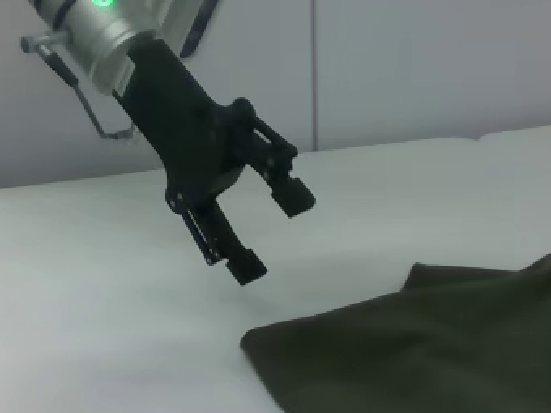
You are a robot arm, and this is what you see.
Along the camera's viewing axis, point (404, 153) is 98.1 cm out.
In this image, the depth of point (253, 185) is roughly 90.2 cm.
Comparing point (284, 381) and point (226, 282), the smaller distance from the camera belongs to point (284, 381).
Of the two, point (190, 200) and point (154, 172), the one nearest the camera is point (190, 200).
